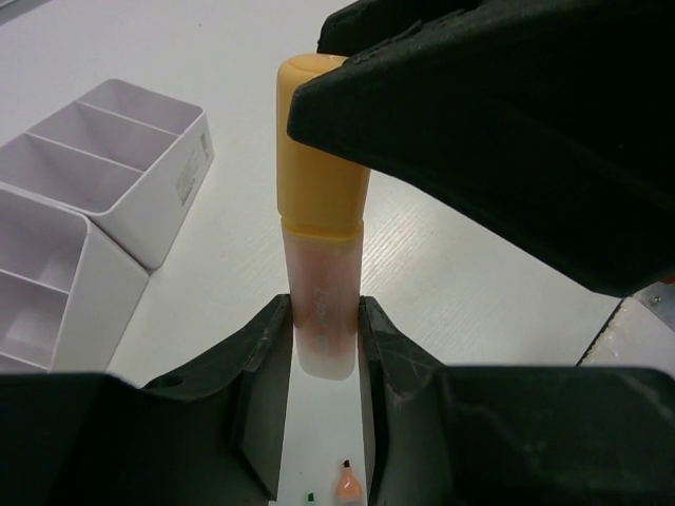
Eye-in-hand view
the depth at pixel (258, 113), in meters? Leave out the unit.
0.456
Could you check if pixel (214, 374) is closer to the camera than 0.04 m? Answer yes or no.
No.
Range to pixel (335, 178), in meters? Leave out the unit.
0.102
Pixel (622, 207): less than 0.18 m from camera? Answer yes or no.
Yes.
